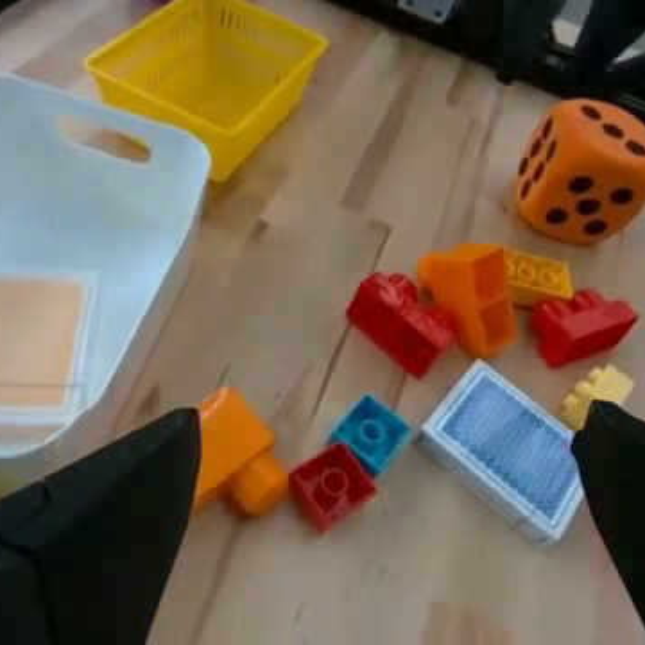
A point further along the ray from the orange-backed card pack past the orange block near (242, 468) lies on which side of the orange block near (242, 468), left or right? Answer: right
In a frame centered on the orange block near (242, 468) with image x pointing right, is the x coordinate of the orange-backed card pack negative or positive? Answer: negative
